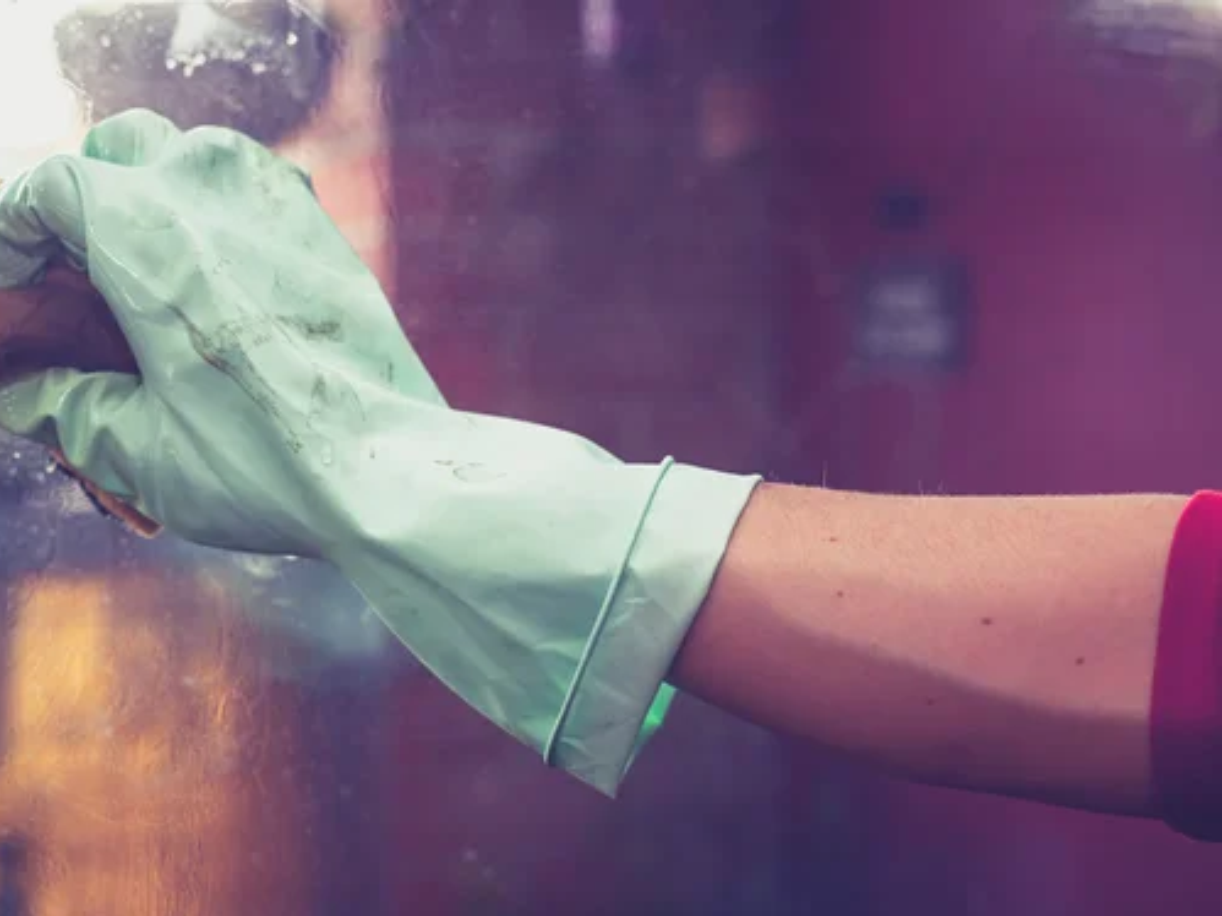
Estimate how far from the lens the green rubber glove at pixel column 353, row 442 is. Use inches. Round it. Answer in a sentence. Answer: Seen from the camera, the green rubber glove at pixel column 353, row 442 lies at a depth of 19 inches.
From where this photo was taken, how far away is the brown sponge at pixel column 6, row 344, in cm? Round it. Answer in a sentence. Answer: The brown sponge at pixel column 6, row 344 is at a depth of 57 centimeters.
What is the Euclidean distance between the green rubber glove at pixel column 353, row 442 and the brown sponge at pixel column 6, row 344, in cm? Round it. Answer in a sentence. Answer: A string stretched from the green rubber glove at pixel column 353, row 442 to the brown sponge at pixel column 6, row 344 would measure 15 centimeters.
